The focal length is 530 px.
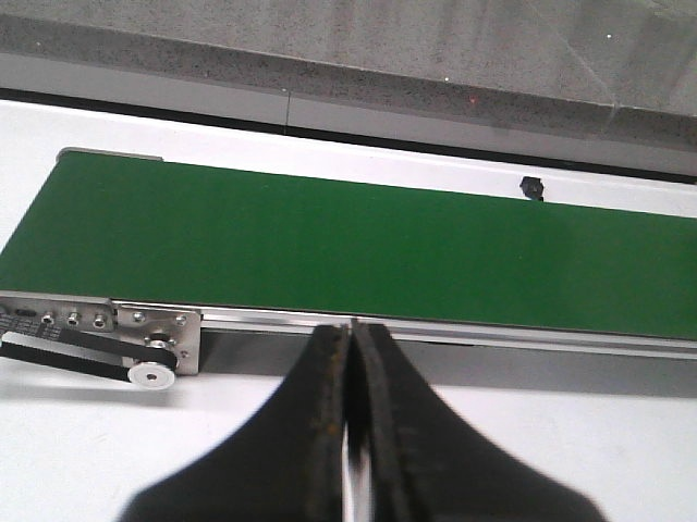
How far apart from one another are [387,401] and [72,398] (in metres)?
0.333

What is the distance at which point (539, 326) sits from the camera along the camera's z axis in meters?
0.371

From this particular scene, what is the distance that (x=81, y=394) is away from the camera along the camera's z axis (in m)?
0.353

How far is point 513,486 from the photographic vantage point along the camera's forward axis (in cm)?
6.2

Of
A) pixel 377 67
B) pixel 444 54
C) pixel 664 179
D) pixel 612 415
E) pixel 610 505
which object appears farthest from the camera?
pixel 664 179

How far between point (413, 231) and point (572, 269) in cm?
12.8

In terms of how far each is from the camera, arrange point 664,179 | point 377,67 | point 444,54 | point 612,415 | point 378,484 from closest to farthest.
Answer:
point 378,484 → point 612,415 → point 377,67 → point 444,54 → point 664,179

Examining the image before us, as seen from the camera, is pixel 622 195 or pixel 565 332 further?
pixel 622 195

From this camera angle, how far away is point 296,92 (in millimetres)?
596

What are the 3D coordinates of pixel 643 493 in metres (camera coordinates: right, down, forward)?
(0.200, 0.175, 0.367)

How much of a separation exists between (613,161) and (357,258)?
1.493ft

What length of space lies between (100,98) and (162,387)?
39.0 centimetres

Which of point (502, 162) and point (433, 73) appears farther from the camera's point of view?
point (502, 162)

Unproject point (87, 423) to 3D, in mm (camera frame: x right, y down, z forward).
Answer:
(-165, 118, 340)

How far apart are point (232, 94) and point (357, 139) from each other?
15.4 cm

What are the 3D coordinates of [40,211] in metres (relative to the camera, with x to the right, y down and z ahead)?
(-0.213, -0.018, 0.372)

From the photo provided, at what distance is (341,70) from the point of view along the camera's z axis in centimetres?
57.7

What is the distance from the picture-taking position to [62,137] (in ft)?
1.802

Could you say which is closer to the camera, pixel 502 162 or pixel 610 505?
pixel 610 505

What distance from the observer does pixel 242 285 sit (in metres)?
0.352

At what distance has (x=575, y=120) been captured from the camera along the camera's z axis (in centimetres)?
62.8

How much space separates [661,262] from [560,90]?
26.0 centimetres

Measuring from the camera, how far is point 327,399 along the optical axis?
3.34 inches
